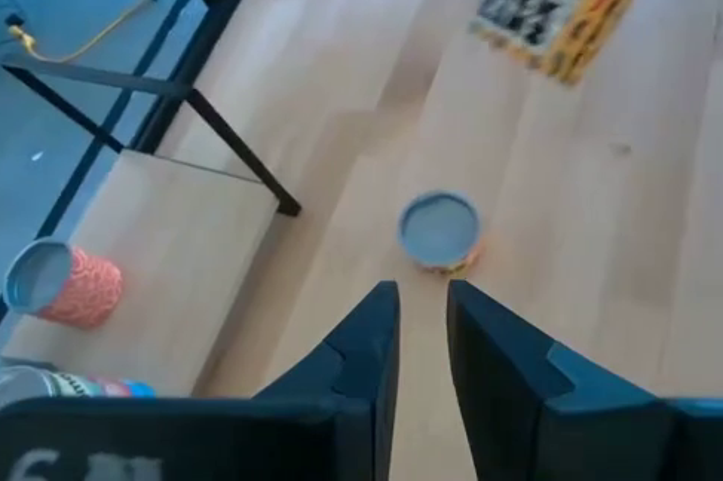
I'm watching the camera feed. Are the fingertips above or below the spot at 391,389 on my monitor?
above
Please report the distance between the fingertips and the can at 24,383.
roughly 30.3 centimeters
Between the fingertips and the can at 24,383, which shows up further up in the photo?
the fingertips
